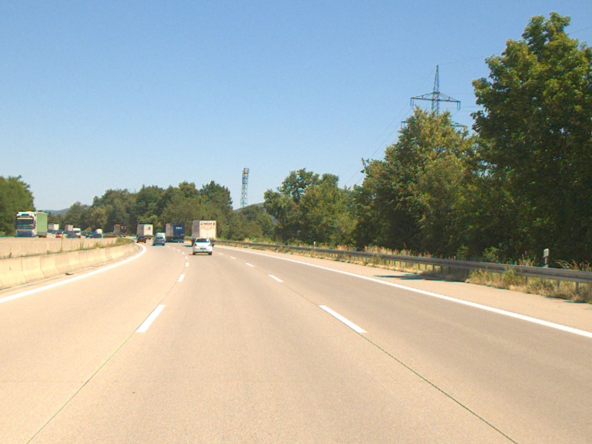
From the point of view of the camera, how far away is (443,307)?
20819mm

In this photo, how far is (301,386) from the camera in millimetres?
9435

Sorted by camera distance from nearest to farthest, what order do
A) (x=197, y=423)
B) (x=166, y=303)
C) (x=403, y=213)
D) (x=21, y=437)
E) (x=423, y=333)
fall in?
(x=21, y=437) → (x=197, y=423) → (x=423, y=333) → (x=166, y=303) → (x=403, y=213)

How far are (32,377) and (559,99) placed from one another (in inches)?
1075

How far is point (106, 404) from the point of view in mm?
8276

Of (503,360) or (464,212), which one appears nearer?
(503,360)

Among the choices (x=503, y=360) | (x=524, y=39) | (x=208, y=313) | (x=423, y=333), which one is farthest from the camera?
(x=524, y=39)

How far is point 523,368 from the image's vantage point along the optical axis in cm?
1096

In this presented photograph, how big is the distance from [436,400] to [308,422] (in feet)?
5.51

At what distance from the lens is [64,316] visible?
1774 cm

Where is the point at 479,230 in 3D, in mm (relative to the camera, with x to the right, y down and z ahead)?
(9642, 429, 47962)

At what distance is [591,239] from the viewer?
34107 mm

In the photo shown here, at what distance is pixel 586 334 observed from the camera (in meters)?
15.1

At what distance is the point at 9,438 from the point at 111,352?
5.28 meters

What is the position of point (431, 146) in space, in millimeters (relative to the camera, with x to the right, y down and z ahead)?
(9420, -5023, 63227)

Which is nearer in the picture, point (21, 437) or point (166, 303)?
point (21, 437)

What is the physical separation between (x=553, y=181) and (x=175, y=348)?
29.5 metres

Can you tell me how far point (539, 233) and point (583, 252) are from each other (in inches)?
185

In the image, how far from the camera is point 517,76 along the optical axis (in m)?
35.7

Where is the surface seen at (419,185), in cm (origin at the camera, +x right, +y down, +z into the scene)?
(862, -242, 6374)

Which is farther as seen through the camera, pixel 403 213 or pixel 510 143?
pixel 403 213

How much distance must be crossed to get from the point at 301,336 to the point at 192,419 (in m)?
6.81

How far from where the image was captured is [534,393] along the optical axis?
921 cm
